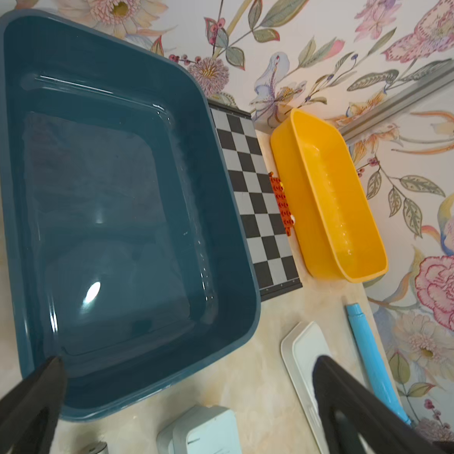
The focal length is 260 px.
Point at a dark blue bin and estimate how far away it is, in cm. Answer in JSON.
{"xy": [136, 297], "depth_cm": 29.5}
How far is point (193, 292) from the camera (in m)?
0.34
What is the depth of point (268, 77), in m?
0.49
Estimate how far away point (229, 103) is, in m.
0.54
